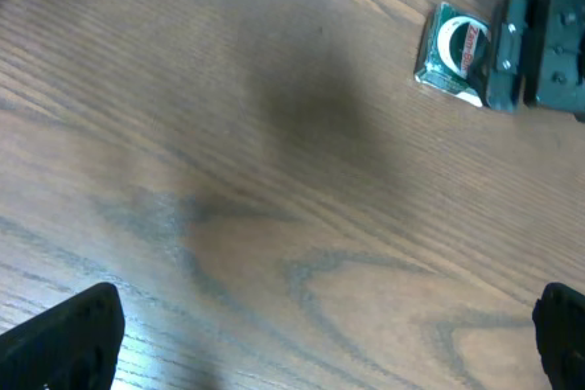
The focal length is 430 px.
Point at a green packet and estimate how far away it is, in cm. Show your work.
Location: (456, 37)
Opposite edges: (447, 92), (464, 14)
Size in the image = √((464 − 447)² + (92 − 14)²) = 80 px
True size ≈ 5.9 cm
Distance = focal length × true size ÷ size in the image = 430 × 5.9 ÷ 80 = 31.7 cm
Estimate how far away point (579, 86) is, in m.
0.226
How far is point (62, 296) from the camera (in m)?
0.237
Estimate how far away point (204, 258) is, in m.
0.263
